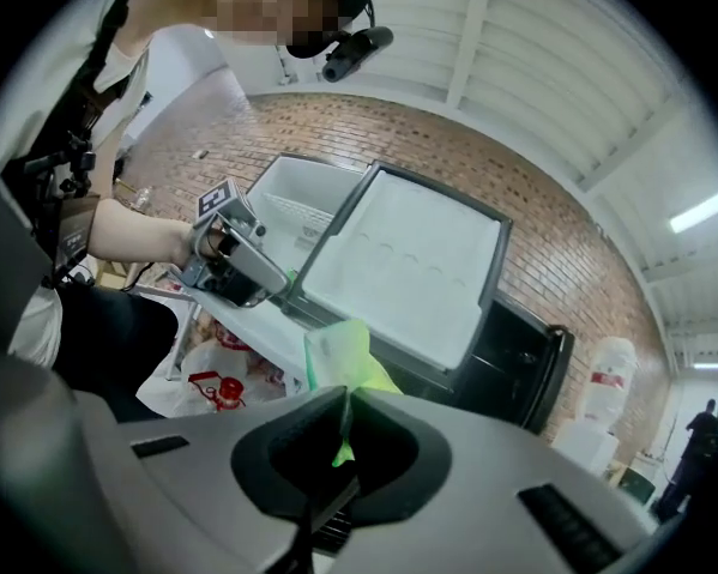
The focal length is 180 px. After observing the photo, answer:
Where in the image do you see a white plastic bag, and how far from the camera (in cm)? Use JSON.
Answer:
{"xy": [209, 384], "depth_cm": 36.9}

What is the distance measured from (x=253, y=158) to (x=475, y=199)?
1428mm

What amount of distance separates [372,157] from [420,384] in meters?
1.155

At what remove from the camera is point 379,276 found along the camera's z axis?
375mm

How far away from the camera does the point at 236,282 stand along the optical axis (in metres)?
0.208

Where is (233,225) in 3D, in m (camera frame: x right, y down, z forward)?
(-0.157, -0.078, 0.193)

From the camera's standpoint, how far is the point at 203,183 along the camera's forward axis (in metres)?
1.041

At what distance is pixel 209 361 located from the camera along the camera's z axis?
53.3 cm

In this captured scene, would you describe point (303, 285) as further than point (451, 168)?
No

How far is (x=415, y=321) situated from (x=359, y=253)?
0.184 metres

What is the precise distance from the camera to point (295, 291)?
37.9 centimetres

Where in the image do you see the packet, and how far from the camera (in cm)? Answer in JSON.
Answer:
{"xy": [341, 354], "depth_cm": 12.9}

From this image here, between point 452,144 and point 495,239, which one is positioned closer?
point 495,239

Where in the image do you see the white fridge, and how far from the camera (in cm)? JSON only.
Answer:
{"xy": [326, 216], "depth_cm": 53.2}

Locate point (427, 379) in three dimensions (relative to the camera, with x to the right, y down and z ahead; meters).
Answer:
(0.136, 0.180, 0.321)

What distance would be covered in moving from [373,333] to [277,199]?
1.805ft

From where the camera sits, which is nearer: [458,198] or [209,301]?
[209,301]

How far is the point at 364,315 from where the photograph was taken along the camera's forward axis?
1.144 ft

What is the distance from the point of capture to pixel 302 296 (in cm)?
37.7

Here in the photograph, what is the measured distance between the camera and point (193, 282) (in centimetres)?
18.9
